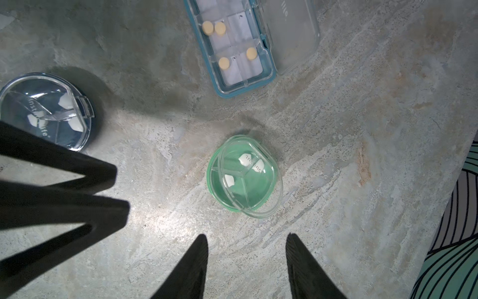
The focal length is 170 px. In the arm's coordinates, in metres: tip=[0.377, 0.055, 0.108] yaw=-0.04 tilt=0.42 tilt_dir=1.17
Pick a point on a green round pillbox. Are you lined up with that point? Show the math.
Green round pillbox: pixel (240, 178)
Spot straight below the gripper: (231, 191)
Error right in the picture ≈ 0.011 m
Error up in the picture ≈ 0.012 m
Picture right, in the arm's axes = (cos(yaw), sin(yaw)) = (cos(-0.04), sin(-0.04)) = (0.999, -0.040)
Picture up, in the arm's axes = (-sin(yaw), cos(yaw)) = (0.040, 0.999)
Move = error right * picture right + error up * picture up = 0.011 * (0.999, -0.040) + 0.012 * (0.040, 0.999) = (0.011, 0.012) m
Target = tip + move = (0.377, 0.055) + (0.011, 0.012) = (0.388, 0.067) m
Length of the move = sqrt(0.011^2 + 0.012^2) = 0.016 m
Lined up (within 0.02 m)? 0.016 < 0.02, so yes
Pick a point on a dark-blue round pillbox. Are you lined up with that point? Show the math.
Dark-blue round pillbox: pixel (46, 111)
Spot straight below the gripper: (231, 191)
Error right in the picture ≈ -0.173 m
Error up in the picture ≈ 0.076 m
Picture right, in the arm's axes = (cos(yaw), sin(yaw)) = (cos(-0.04), sin(-0.04)) = (0.999, -0.040)
Picture up, in the arm's axes = (-sin(yaw), cos(yaw)) = (0.040, 0.999)
Move = error right * picture right + error up * picture up = -0.173 * (0.999, -0.040) + 0.076 * (0.040, 0.999) = (-0.170, 0.083) m
Target = tip + move = (0.377, 0.055) + (-0.170, 0.083) = (0.207, 0.138) m
Length of the move = sqrt((-0.170)^2 + 0.083^2) = 0.189 m
Lined up (within 0.02 m)? 0.189 >= 0.02, so no
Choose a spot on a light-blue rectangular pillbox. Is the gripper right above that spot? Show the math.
Light-blue rectangular pillbox: pixel (240, 51)
Spot straight below the gripper: (231, 191)
Error right in the picture ≈ 0.010 m
Error up in the picture ≈ 0.141 m
Picture right, in the arm's axes = (cos(yaw), sin(yaw)) = (cos(-0.04), sin(-0.04)) = (0.999, -0.040)
Picture up, in the arm's axes = (-sin(yaw), cos(yaw)) = (0.040, 0.999)
Move = error right * picture right + error up * picture up = 0.010 * (0.999, -0.040) + 0.141 * (0.040, 0.999) = (0.016, 0.140) m
Target = tip + move = (0.377, 0.055) + (0.016, 0.140) = (0.393, 0.195) m
Length of the move = sqrt(0.016^2 + 0.140^2) = 0.141 m
Lined up (within 0.02 m)? 0.141 >= 0.02, so no
